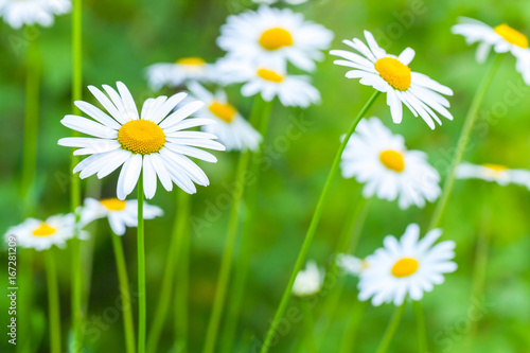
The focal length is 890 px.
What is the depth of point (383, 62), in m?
0.28
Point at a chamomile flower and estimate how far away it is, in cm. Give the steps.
Position in the image: (141, 141)
Endpoints: (63, 124), (215, 158)
Span in the image = sqrt((215 - 63)**2 + (158 - 124)**2) = 156 px
Real span ~ 4.6 cm
Depth = focal length * real span / span in the image = 890 * 4.6 / 156 = 26.2 cm
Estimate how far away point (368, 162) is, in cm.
41.9
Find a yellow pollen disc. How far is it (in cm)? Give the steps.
Position in the image: (141, 137)
Endpoints: (118, 134), (164, 140)
Span in the image = sqrt((164 - 118)**2 + (140 - 134)**2) = 46 px
Real span ~ 1.4 cm
Depth = focal length * real span / span in the image = 890 * 1.4 / 46 = 27.1 cm
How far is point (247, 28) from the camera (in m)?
0.47
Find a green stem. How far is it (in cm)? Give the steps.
Position in the image: (463, 139)
Endpoints: (431, 228), (497, 56)
Span in the image = sqrt((497 - 431)**2 + (228 - 56)**2) = 184 px
Real span ~ 7.2 cm
Depth = focal length * real span / span in the image = 890 * 7.2 / 184 = 34.8 cm
